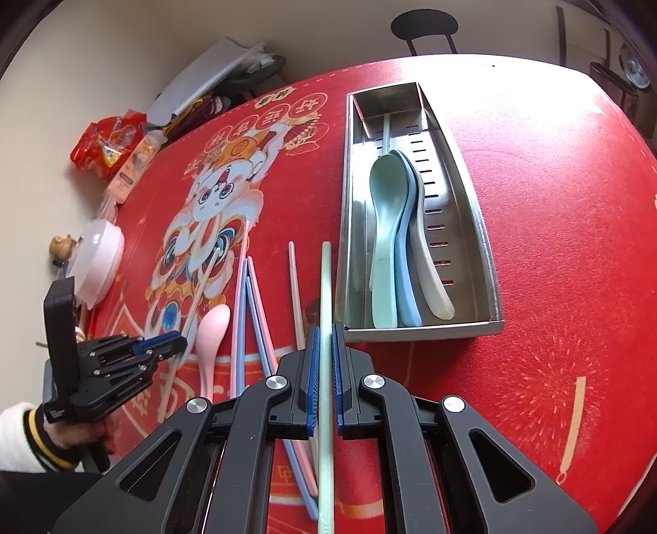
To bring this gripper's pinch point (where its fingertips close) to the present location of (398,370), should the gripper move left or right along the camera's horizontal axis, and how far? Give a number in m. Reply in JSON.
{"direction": "right", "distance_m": 0.048}

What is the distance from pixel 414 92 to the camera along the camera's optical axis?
23.1 centimetres

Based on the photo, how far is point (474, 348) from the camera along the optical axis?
0.140 meters

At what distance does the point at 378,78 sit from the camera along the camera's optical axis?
322mm

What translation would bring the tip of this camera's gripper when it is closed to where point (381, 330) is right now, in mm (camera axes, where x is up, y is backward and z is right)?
(6, -4, 30)

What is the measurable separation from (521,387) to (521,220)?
0.128 m

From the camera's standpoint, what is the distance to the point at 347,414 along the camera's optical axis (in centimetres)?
6.8

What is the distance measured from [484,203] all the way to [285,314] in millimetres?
193

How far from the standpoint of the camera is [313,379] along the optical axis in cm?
8.0

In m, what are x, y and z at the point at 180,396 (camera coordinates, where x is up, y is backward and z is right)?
(-0.133, -0.220, -0.155)

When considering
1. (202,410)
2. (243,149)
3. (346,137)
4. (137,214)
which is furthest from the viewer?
(137,214)

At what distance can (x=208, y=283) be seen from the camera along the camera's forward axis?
26.7cm

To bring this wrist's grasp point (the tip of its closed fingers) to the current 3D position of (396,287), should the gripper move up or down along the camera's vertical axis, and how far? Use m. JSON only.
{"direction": "up", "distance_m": 0.027}

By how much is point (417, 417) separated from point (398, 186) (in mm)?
171

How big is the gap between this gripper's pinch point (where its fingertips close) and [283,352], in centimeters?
7.9

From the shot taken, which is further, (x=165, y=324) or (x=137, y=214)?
(x=137, y=214)

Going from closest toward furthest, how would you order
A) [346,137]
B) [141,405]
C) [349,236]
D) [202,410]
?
1. [202,410]
2. [349,236]
3. [346,137]
4. [141,405]

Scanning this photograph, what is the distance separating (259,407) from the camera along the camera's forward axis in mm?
65

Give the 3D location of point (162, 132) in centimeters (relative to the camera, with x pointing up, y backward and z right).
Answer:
(51.5, -68.1, -58.8)

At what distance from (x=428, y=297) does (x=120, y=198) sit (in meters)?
0.904

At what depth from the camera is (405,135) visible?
0.240m

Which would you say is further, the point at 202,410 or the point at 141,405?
the point at 141,405

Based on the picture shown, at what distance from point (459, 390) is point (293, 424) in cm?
12.3

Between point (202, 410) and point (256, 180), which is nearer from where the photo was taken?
point (202, 410)

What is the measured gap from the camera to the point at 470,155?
0.652 ft

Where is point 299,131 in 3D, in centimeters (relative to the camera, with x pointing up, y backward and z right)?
(20.6, -32.6, -3.6)

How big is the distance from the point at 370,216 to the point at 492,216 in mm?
105
